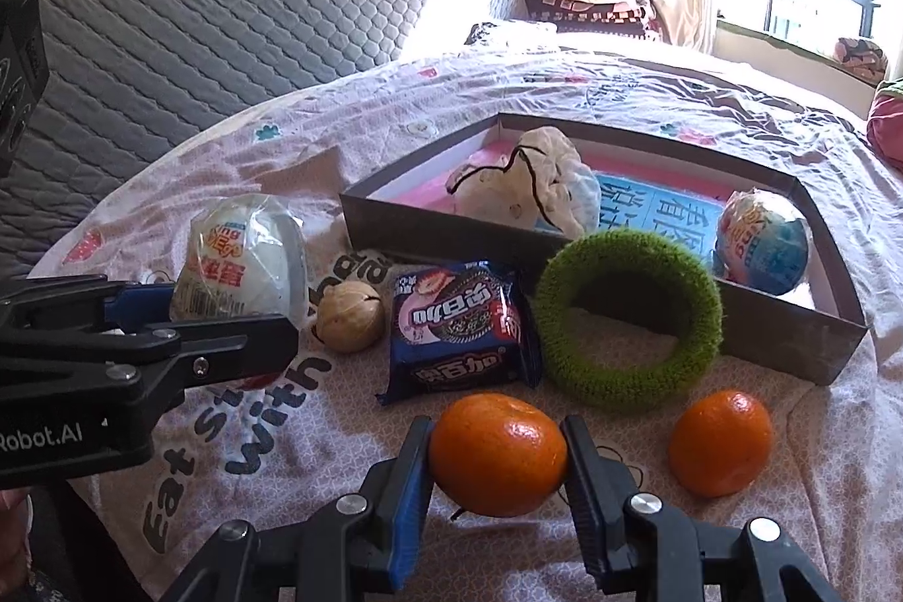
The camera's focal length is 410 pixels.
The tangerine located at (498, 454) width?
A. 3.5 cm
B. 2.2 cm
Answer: A
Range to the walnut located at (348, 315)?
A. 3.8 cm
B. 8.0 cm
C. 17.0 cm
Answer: C
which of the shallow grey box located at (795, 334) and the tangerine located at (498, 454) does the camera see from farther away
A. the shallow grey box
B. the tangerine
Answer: A
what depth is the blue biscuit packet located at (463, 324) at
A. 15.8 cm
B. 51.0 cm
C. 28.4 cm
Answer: A
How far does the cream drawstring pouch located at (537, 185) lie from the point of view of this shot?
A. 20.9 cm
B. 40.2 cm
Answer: A
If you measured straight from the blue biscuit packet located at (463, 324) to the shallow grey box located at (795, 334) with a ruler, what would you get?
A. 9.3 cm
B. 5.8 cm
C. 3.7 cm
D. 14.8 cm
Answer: D
